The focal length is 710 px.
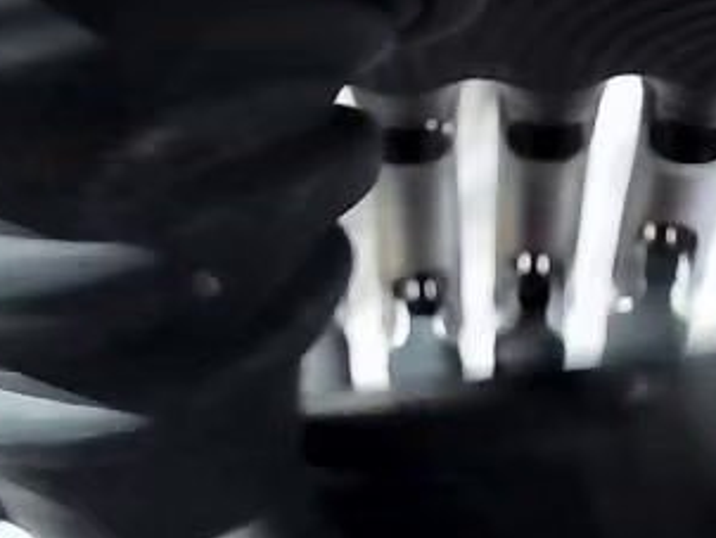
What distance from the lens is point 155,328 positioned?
0.055 m

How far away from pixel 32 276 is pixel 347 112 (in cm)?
2.7

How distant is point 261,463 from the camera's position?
67 mm

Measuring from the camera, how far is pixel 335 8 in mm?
53

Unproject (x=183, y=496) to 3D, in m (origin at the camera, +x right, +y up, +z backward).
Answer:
(-0.016, -0.021, -0.065)

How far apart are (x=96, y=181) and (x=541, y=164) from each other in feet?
0.286

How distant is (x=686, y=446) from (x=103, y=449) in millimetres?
55

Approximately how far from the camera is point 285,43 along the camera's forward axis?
52mm

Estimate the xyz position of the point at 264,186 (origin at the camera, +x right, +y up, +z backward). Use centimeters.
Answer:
(-0.7, 0.6, -5.5)

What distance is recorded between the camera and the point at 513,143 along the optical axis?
0.120 metres

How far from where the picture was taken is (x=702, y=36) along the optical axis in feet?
0.252

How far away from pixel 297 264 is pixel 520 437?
3.3cm

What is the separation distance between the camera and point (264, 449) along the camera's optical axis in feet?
0.216

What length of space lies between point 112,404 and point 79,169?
18 millimetres

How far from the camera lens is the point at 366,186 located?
0.063 metres

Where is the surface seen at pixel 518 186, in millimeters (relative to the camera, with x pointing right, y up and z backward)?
(28, 14, -128)

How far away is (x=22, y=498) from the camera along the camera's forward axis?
6.2 centimetres
